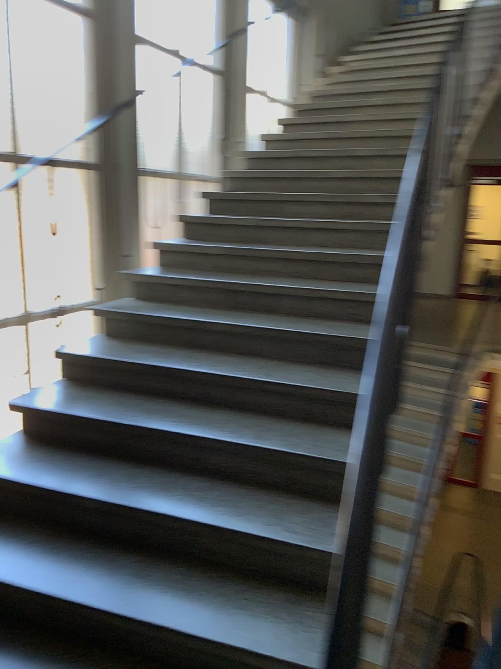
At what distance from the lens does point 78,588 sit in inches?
68.5

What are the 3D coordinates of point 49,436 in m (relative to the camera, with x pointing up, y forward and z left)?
(-0.47, 2.37, 0.85)

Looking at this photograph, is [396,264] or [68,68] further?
[68,68]

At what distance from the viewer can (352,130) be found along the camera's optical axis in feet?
14.4

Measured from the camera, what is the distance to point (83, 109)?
3.44m

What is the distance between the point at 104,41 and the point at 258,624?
131 inches

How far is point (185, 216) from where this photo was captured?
3.84 meters

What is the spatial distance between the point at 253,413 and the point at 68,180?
5.97ft

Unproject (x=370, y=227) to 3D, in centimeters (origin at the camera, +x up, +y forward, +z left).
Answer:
(58, 321, -70)

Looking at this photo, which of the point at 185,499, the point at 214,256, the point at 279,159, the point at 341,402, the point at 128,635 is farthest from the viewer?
the point at 279,159

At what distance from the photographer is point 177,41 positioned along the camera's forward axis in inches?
177

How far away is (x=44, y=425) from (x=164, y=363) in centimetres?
58

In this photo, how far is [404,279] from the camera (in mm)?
2344

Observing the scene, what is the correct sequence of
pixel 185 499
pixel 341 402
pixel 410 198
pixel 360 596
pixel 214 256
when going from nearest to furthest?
pixel 360 596 → pixel 185 499 → pixel 341 402 → pixel 410 198 → pixel 214 256

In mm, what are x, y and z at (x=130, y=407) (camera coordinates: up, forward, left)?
(-357, 2461, 528)

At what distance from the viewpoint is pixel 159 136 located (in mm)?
4379

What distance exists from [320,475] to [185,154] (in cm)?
339

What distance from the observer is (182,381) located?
2488mm

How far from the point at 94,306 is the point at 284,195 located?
159 cm

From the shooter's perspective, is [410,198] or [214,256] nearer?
[410,198]

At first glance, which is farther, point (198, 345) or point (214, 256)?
point (214, 256)

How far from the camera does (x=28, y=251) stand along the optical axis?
2.75 m

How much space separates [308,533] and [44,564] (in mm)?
881
